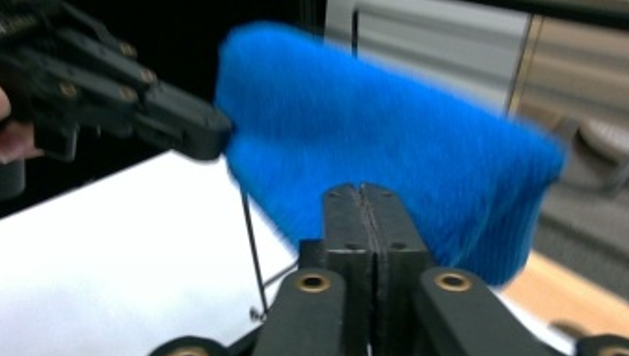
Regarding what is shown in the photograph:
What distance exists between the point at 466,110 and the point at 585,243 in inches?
54.41

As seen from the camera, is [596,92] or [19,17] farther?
[596,92]

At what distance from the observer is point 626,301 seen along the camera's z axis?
1.05 m

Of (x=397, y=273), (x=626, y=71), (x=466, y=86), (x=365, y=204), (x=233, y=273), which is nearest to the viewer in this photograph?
(x=397, y=273)

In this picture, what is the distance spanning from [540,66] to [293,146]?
1.35 meters

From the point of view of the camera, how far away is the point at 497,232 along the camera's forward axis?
4.81 inches

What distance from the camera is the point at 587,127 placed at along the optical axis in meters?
1.59

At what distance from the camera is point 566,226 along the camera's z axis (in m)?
1.28

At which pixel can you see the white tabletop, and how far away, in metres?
(67, 282), 0.429 metres

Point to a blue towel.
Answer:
(374, 150)

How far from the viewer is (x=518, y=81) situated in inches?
51.56

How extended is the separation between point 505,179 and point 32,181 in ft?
5.12

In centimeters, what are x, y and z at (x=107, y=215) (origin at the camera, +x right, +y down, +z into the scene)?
(-26.4, 4.8, 51.5)

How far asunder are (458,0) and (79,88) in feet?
3.44

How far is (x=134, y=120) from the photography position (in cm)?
18.5

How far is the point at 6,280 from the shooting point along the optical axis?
43.4 centimetres

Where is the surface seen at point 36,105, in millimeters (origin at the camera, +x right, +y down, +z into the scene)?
(-117, -31, 172)

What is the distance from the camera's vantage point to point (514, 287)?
419 mm

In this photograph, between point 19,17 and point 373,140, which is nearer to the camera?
point 373,140
